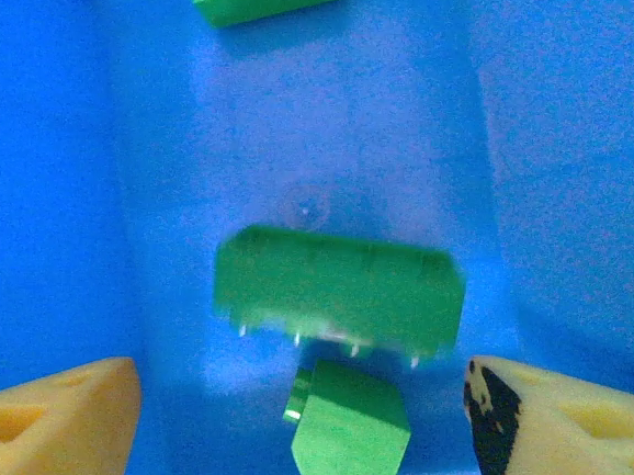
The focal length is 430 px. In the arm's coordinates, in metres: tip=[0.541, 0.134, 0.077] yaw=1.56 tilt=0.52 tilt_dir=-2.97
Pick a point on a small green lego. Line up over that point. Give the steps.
Small green lego: at (349, 430)
Where the gripper would land: (317, 329)
Gap right in the image ≈ 0.010 m
Gap up in the image ≈ -0.021 m
Image right, in the arm's axes = (cos(yaw), sin(yaw)) = (cos(1.56), sin(1.56)) = (0.011, 1.000)
Image up, in the arm's axes = (-sin(yaw), cos(yaw)) = (-1.000, 0.011)
Move = gap right * image right + gap up * image up = 0.010 * (0.011, 1.000) + (-0.021) * (-1.000, 0.011) = (0.021, 0.010) m
Target = tip + move = (0.541, 0.134) + (0.021, 0.010) = (0.562, 0.144) m
Distance to move = sqrt(0.021^2 + 0.010^2) = 0.023 m
Lined up before the move (within 0.02 m)? 0.023 >= 0.02, so no
